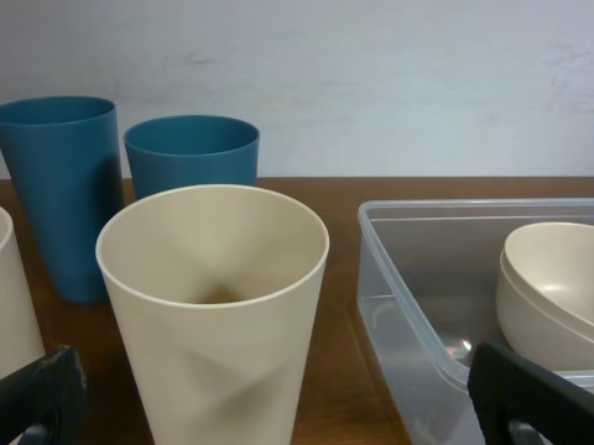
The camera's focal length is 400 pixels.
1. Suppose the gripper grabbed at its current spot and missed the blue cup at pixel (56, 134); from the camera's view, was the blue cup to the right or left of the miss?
left
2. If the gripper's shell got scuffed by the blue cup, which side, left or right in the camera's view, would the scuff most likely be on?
left
